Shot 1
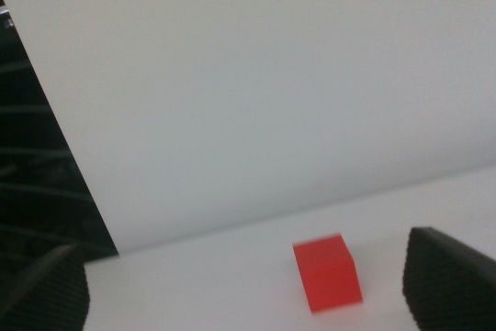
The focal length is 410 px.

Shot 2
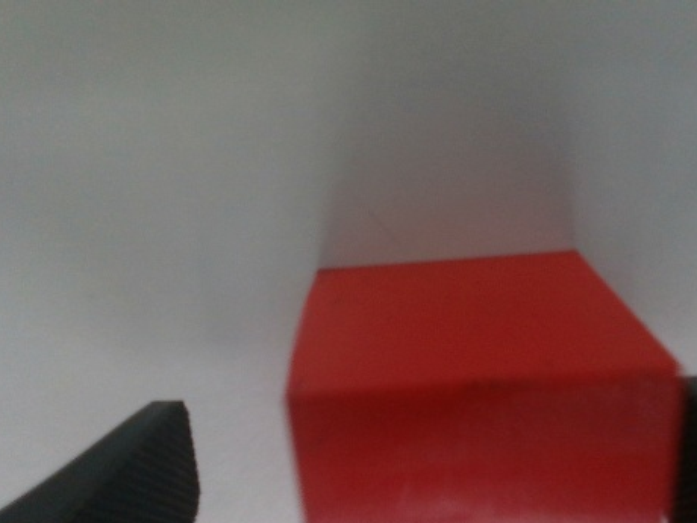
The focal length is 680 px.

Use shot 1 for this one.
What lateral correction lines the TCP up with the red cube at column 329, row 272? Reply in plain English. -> The lateral offset of the red cube at column 329, row 272 from the gripper fingertips is 8.8 centimeters right.
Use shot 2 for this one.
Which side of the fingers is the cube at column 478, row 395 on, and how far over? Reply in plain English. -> Taken left-right from the claw, the cube at column 478, row 395 is located 0.6 centimeters right.
